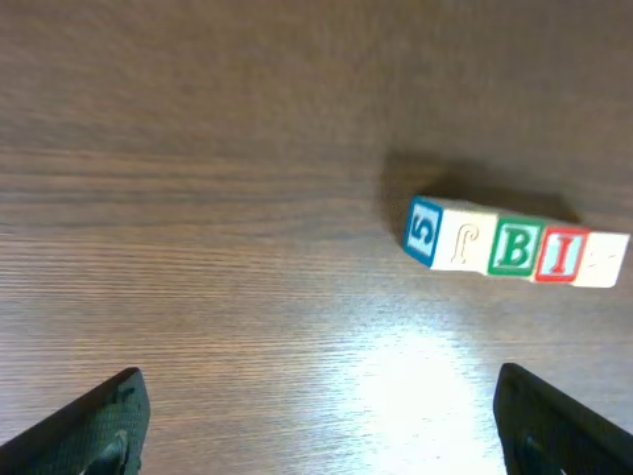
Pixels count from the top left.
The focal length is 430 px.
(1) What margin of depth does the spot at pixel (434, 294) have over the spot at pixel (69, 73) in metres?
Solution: 0.072 m, approximately.
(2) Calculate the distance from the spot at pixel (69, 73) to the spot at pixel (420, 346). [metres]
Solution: Around 0.217 m.
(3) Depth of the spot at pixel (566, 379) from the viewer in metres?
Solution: I'd say 0.288 m.
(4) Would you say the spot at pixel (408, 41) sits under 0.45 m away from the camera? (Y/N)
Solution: Y
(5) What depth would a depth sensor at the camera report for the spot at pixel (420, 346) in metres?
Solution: Estimated at 0.247 m.
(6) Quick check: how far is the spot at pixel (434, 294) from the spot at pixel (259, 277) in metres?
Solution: ~0.100 m
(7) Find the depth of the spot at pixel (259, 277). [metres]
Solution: It's roughly 0.210 m from the lens.
